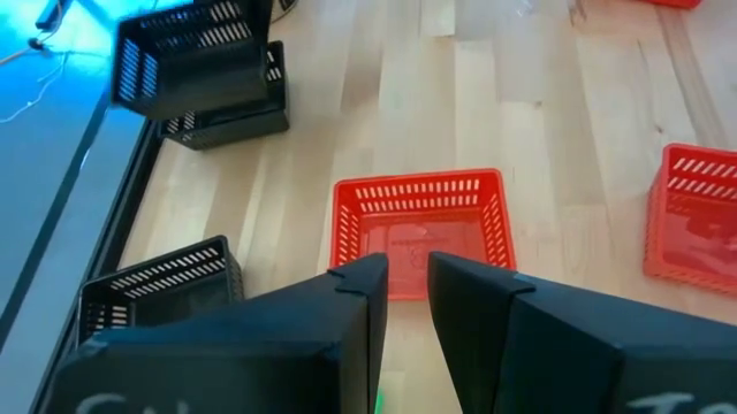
fingertips → the black basket at (182, 283) - 35.6 centimeters
gap fingertips the red basket at (405, 216) - 27.8 centimeters
